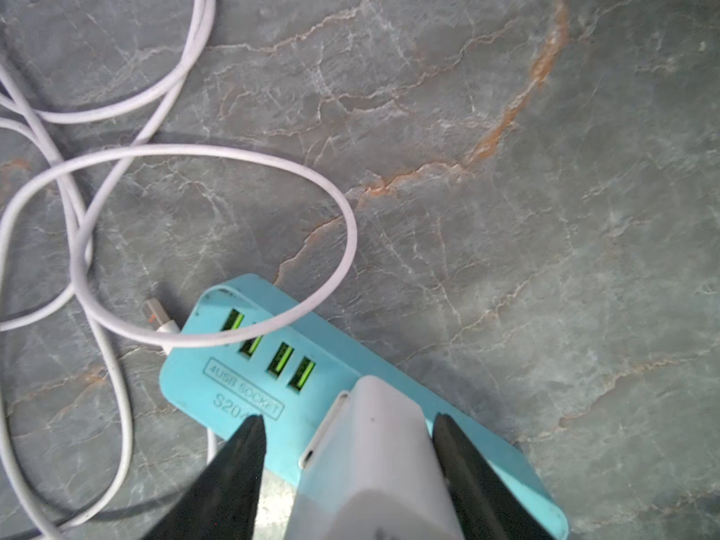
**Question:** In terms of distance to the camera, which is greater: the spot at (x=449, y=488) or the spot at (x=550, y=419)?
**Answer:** The spot at (x=550, y=419), I'd say.

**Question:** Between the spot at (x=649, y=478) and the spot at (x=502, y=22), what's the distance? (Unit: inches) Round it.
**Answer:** 8 inches or so.

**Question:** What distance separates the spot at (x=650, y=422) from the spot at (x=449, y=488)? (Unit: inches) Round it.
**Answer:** Around 5 inches, point to point.

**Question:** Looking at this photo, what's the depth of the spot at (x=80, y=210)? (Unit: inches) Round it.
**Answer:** Roughly 5 inches.

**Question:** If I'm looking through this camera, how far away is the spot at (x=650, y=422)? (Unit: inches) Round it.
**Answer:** 6 inches or so.

